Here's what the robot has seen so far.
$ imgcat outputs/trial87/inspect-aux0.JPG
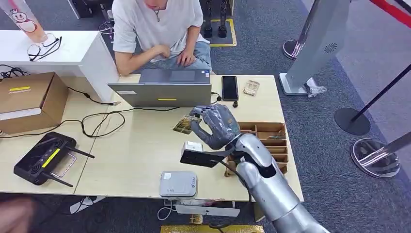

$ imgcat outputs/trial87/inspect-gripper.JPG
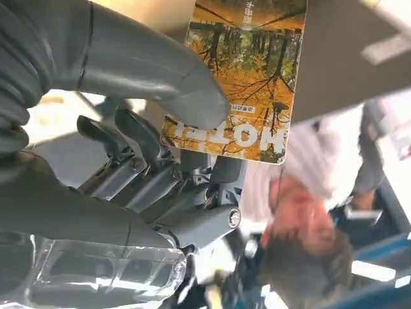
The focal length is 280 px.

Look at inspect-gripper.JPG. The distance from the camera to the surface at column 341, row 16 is 0.40 m.
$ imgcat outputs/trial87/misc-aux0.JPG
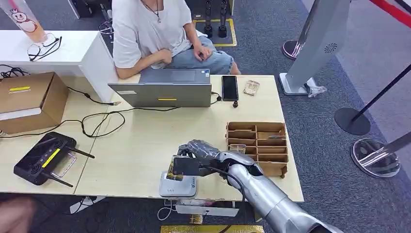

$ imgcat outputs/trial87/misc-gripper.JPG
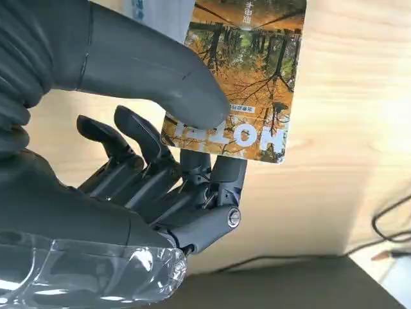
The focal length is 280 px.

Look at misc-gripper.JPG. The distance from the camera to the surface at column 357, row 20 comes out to 0.23 m.
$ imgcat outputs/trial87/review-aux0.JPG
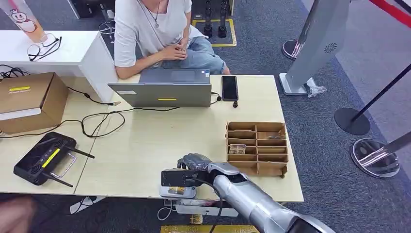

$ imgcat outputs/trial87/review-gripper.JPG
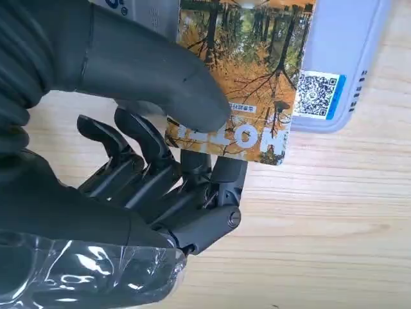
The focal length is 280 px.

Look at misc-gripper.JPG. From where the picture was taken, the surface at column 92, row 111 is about 0.25 m away.
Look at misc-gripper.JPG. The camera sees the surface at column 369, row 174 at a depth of 0.34 m.
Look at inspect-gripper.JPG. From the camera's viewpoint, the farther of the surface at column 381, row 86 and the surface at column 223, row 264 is the surface at column 223, row 264.
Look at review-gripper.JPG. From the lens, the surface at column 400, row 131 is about 0.16 m away.
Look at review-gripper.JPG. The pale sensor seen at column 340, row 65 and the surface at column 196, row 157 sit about 0.08 m from each other.
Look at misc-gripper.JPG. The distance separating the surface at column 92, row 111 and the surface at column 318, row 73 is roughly 0.21 m.
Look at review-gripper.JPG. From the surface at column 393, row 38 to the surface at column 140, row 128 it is 0.13 m.
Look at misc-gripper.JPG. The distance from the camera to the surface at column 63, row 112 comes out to 0.24 m.
